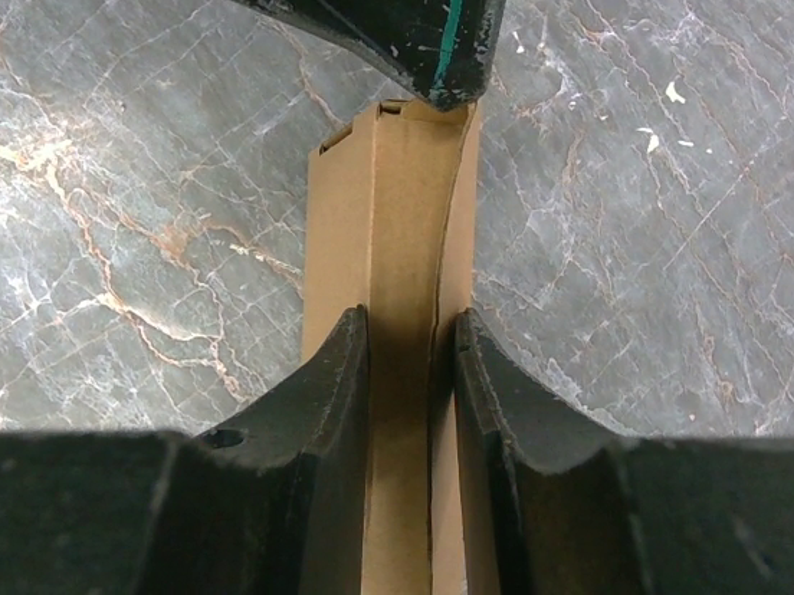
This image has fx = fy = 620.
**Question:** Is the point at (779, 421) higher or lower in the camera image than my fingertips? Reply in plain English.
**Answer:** In the camera image, the point at (779, 421) appears lower than the fingertips.

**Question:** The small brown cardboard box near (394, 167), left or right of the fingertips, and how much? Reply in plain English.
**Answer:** About 0.4 centimeters left.

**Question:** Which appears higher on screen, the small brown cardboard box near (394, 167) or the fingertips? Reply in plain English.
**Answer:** In the photo, the small brown cardboard box near (394, 167) appears higher than the fingertips.

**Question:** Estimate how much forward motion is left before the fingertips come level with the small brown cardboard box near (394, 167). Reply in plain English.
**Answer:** That'd be 2.5 centimeters.

